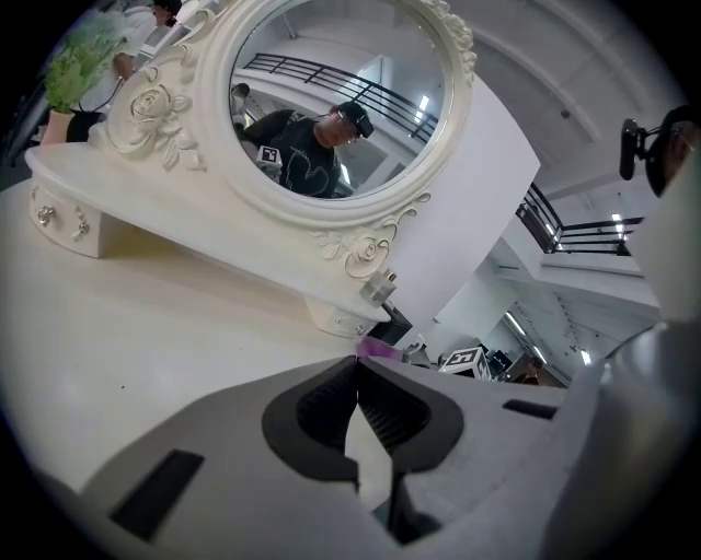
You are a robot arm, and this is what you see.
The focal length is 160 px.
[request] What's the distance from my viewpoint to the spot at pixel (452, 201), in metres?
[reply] Close to 0.463m.
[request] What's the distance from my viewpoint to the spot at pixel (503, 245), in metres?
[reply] Close to 2.087m.
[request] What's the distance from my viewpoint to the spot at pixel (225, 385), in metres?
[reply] Close to 0.133m.
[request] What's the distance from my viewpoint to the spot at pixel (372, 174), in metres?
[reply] Close to 2.611m.
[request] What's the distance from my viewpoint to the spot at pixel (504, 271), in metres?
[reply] Close to 2.856m.
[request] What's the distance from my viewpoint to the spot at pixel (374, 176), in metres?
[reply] Close to 2.624m.
